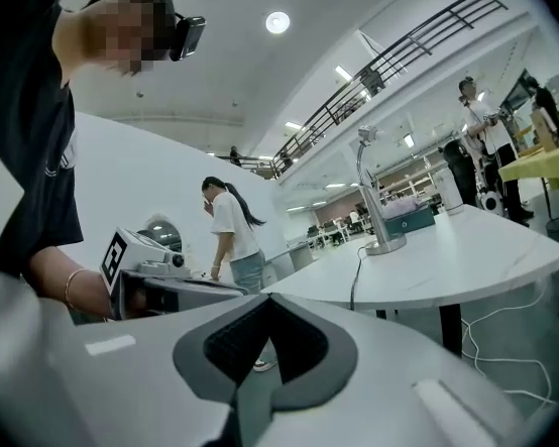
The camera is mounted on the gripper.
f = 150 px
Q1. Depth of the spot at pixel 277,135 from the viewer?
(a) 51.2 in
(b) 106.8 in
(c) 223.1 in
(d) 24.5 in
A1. c

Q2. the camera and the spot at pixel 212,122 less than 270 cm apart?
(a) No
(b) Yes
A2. a

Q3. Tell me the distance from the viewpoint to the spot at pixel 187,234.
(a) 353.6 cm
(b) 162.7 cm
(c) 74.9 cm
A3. b

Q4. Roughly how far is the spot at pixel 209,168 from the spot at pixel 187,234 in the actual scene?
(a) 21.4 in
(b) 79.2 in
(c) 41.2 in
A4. c

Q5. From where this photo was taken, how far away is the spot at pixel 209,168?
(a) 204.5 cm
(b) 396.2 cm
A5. a

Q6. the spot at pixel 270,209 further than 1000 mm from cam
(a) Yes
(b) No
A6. a

